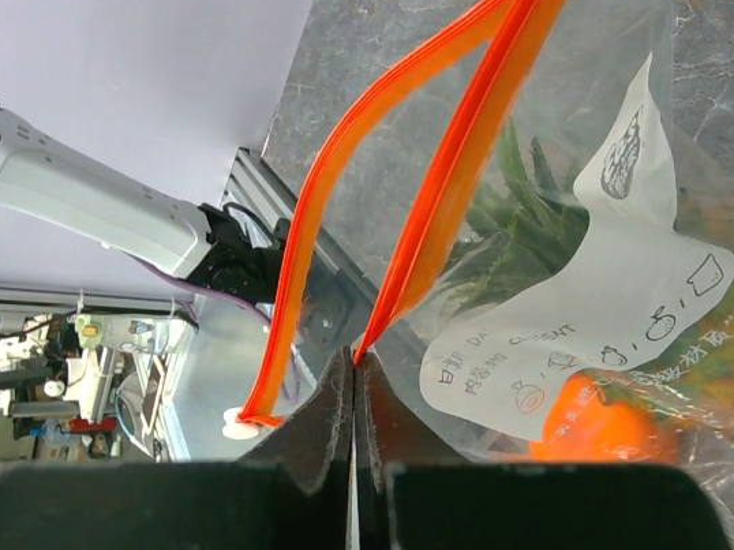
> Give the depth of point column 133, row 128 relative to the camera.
74.6 centimeters
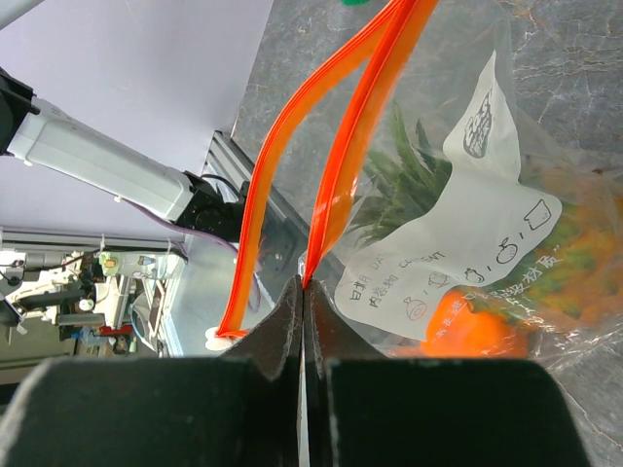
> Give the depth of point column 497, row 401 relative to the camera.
3.1 centimeters
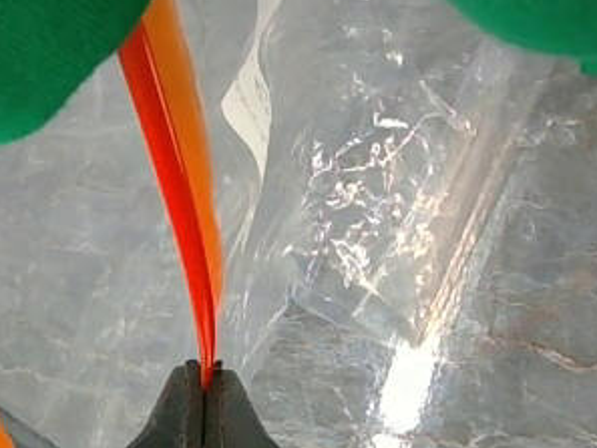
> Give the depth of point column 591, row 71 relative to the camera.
29.4 centimeters
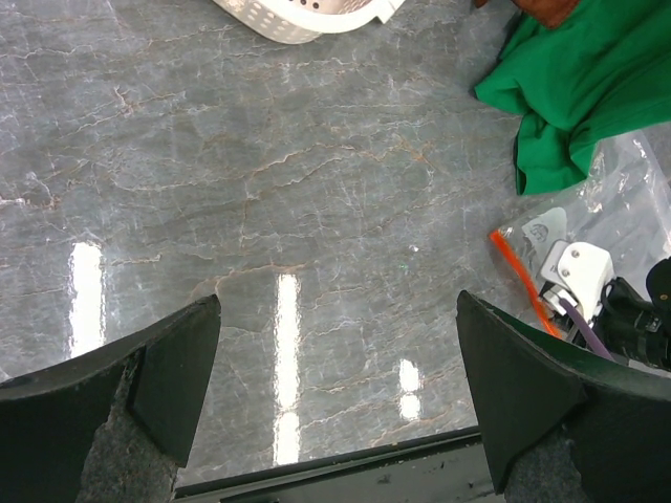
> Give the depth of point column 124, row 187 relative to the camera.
31.4 centimeters
